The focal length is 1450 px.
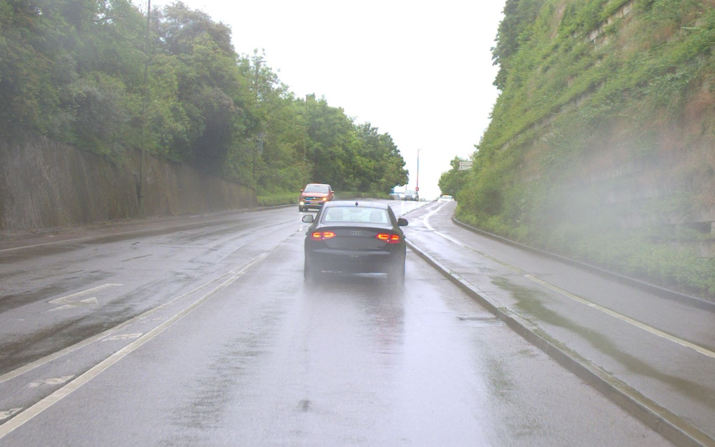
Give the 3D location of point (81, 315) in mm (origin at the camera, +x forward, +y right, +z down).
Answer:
(17396, -3318, 1093)

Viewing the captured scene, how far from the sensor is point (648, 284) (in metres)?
23.1

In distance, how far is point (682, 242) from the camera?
25944 millimetres

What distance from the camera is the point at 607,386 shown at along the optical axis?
11.8 meters

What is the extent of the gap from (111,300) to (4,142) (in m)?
17.6

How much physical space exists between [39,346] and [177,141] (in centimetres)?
4322

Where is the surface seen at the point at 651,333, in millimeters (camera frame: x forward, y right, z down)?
(15887, 3234, 1196)

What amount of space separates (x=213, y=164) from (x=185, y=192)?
298 inches

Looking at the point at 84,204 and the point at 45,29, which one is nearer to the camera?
the point at 45,29

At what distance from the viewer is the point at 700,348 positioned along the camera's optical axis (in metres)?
14.1

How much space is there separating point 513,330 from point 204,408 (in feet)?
23.7

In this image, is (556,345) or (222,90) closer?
(556,345)

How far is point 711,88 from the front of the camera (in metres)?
26.6

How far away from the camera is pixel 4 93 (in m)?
34.7

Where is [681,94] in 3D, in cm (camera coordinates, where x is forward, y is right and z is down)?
(2747, 615, -243)

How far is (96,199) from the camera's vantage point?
4359cm

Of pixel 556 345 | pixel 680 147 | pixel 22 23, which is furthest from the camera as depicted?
pixel 22 23

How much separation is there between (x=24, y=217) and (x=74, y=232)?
2665mm

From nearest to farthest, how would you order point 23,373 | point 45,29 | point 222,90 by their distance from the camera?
point 23,373 → point 45,29 → point 222,90

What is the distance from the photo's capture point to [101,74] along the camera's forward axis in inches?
1905

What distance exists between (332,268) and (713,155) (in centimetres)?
686

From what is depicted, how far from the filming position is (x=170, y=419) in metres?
9.87

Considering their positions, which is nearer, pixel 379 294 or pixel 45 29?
pixel 379 294
